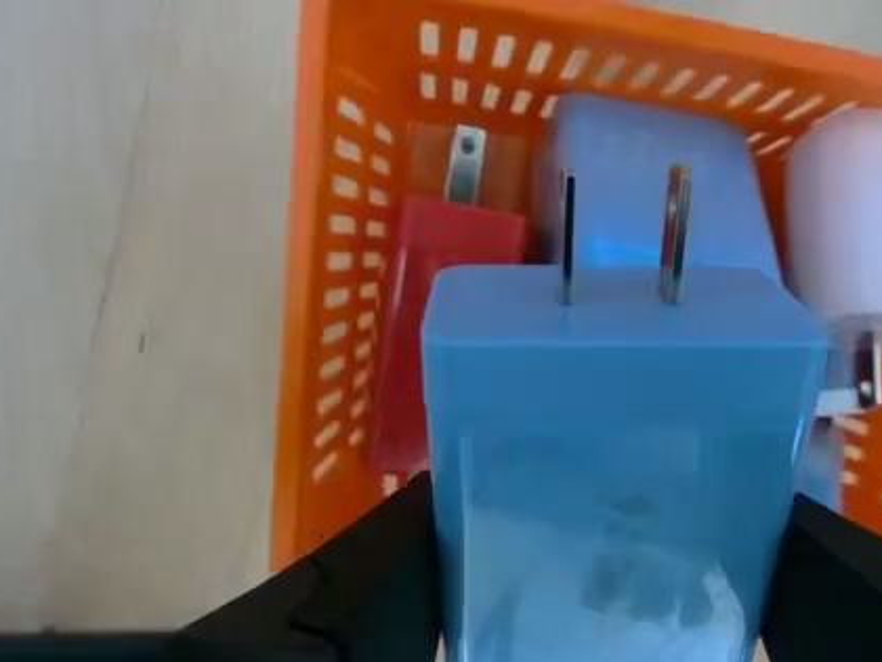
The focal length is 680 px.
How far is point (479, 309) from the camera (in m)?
0.077
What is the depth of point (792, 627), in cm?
8.6
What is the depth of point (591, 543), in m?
0.082
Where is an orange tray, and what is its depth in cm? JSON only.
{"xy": [414, 66], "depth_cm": 13.2}
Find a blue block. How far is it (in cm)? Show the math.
Position in the image: (620, 406)
Endpoints: (433, 480), (794, 480)
Span in the image = 794 − 433 = 361 px
Actual span ≈ 4.2 cm
Distance = focal length × actual span ÷ span in the image = 680 × 4.2 ÷ 361 = 7.9 cm
